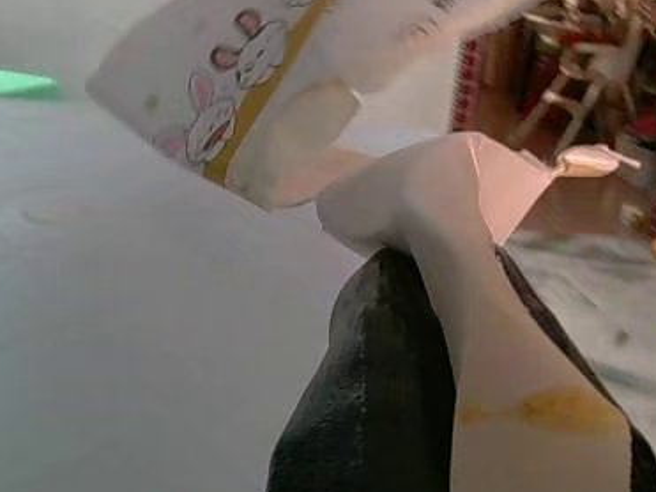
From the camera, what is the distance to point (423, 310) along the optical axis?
0.069 metres

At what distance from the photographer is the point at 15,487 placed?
300 millimetres

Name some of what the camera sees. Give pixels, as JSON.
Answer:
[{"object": "rabbit-print wrapper", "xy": [313, 22]}]

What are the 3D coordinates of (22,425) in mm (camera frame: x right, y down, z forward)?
(-139, 81, 337)

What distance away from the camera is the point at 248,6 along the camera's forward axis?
0.151 m

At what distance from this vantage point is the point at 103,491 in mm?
301

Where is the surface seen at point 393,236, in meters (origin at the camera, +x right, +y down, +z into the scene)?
(0.008, -0.001, 0.083)

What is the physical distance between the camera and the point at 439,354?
65 millimetres

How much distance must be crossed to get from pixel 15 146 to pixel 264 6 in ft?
2.484

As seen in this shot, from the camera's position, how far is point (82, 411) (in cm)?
34.9

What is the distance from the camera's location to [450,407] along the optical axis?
0.063 meters

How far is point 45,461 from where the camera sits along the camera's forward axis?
317 mm
